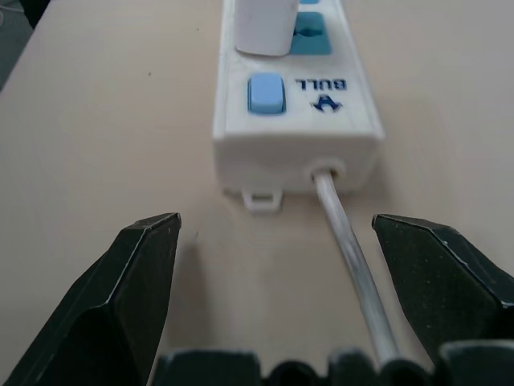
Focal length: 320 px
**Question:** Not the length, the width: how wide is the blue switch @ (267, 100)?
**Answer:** 12 mm

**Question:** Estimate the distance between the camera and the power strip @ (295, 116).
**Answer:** 105 mm

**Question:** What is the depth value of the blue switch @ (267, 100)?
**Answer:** 105 mm

